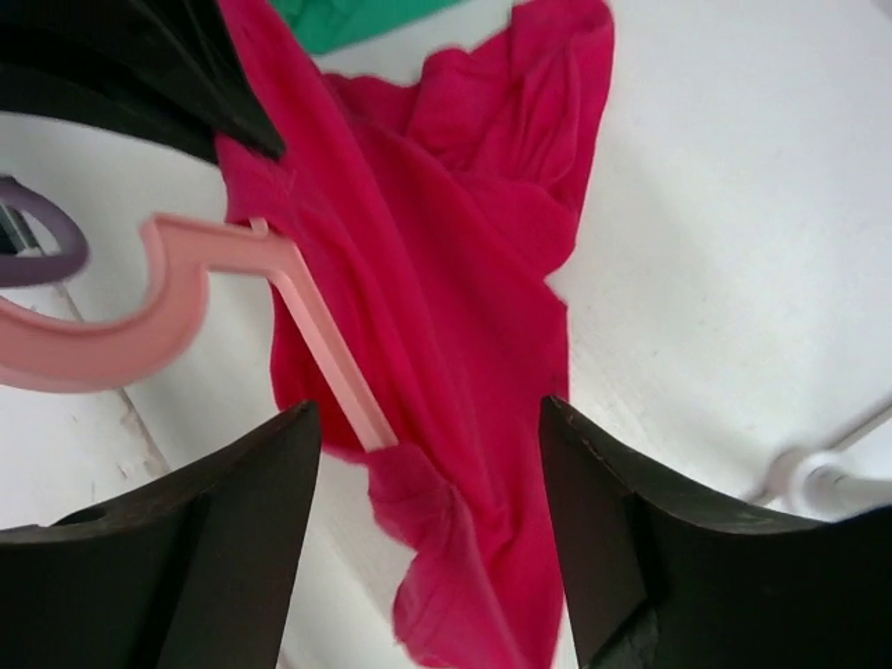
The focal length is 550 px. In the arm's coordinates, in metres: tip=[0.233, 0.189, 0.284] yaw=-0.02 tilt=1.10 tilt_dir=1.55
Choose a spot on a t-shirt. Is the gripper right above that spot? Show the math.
T-shirt: at (428, 195)
Spot straight below the gripper: (444, 445)
Gap right in the picture ~ -0.010 m
Gap up in the picture ~ 0.182 m
Picture right, in the arm's axes = (cos(yaw), sin(yaw)) = (cos(-0.02), sin(-0.02)) = (1.000, -0.020)
Picture up, in the arm's axes = (-sin(yaw), cos(yaw)) = (0.020, 1.000)
Move = gap right * picture right + gap up * picture up = -0.010 * (1.000, -0.020) + 0.182 * (0.020, 1.000) = (-0.006, 0.182) m
Target = tip + move = (0.233, 0.189) + (-0.006, 0.182) = (0.227, 0.371) m
Distance to move = sqrt((-0.006)**2 + 0.182**2) = 0.182 m
Lined up (within 0.02 m)? 0.182 >= 0.02, so no
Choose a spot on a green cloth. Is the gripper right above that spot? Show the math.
Green cloth: at (326, 27)
Spot straight below the gripper: (444, 445)
Gap right in the picture ~ -0.097 m
Gap up in the picture ~ 0.346 m
Picture right, in the arm's axes = (cos(yaw), sin(yaw)) = (cos(-0.02), sin(-0.02)) = (1.000, -0.020)
Picture up, in the arm's axes = (-sin(yaw), cos(yaw)) = (0.020, 1.000)
Move = gap right * picture right + gap up * picture up = -0.097 * (1.000, -0.020) + 0.346 * (0.020, 1.000) = (-0.090, 0.348) m
Target = tip + move = (0.233, 0.189) + (-0.090, 0.348) = (0.143, 0.537) m
Distance to move = sqrt((-0.090)**2 + 0.348**2) = 0.359 m
Lined up (within 0.02 m)? 0.359 >= 0.02, so no
